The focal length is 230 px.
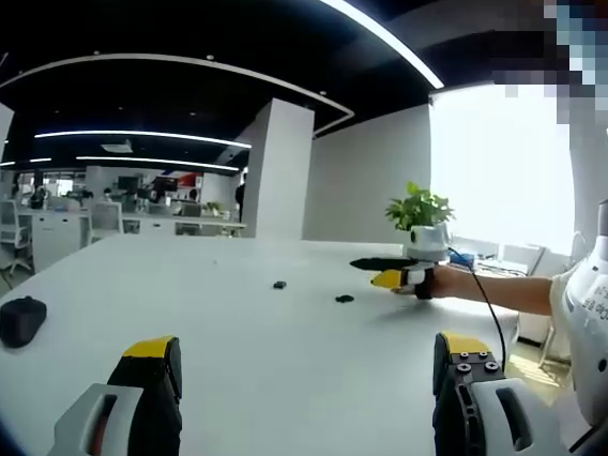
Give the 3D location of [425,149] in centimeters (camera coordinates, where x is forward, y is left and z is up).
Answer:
(252.1, -157.4, 102.9)

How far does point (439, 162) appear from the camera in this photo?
2.360m

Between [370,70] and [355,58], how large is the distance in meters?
0.299

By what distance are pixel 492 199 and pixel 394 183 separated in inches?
57.18

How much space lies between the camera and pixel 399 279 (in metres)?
0.328

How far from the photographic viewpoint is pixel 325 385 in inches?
6.39

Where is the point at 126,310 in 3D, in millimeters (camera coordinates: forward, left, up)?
(217, 234, -108)

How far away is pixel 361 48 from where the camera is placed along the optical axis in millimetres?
2010

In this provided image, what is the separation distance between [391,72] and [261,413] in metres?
3.350

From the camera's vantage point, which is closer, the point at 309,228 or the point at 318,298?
the point at 318,298

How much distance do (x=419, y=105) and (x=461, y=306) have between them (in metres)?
3.148

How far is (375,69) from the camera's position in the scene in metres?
2.352

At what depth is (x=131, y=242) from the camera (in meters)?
0.647

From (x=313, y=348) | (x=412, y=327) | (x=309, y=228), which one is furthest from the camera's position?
(x=309, y=228)

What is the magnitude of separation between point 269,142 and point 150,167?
361.4 cm

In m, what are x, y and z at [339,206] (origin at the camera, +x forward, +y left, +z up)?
(4.030, -0.643, 0.393)

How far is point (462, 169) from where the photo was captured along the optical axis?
208.6cm

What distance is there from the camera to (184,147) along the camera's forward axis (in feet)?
16.769

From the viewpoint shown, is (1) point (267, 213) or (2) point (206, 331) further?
(1) point (267, 213)

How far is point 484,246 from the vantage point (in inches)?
68.94

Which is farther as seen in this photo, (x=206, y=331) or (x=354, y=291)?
(x=354, y=291)

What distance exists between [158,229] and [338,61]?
299.3cm

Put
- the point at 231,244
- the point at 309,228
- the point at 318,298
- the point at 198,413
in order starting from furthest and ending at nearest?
the point at 309,228, the point at 231,244, the point at 318,298, the point at 198,413
